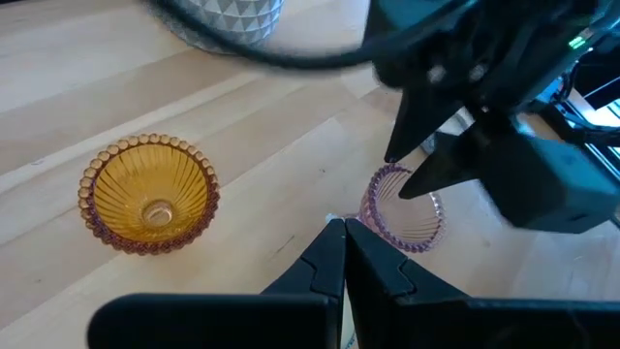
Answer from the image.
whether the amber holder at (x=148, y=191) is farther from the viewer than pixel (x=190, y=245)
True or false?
False
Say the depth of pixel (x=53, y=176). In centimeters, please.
23.3 cm
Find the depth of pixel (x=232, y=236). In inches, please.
10.5 in
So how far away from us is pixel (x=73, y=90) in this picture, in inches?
10.4 in
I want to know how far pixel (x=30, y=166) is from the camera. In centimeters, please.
23.1 cm
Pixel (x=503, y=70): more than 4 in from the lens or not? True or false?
True
